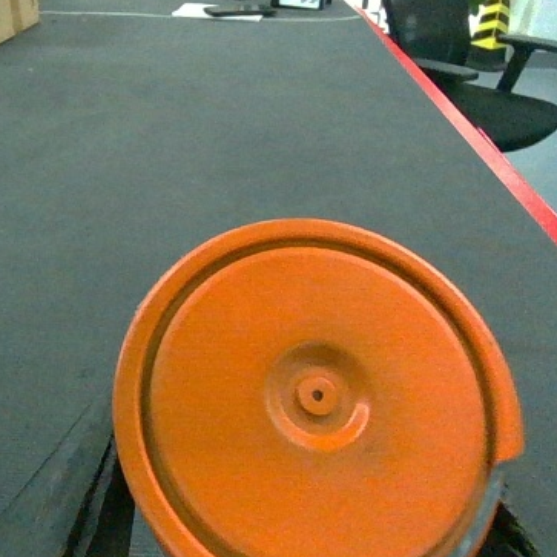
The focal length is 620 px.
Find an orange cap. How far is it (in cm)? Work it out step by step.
Position in the image: (318, 415)
Opposite edges: (114, 413), (517, 404)
Apparent span = √((517 - 114)² + (413 - 404)²) = 403 px
Actual span ≈ 4.5 cm
Distance = focal length · actual span / apparent span = 620 · 4.5 / 403 = 6.9 cm
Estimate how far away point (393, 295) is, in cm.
7.0
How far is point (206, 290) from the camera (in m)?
0.07
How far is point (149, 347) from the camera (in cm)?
7.1
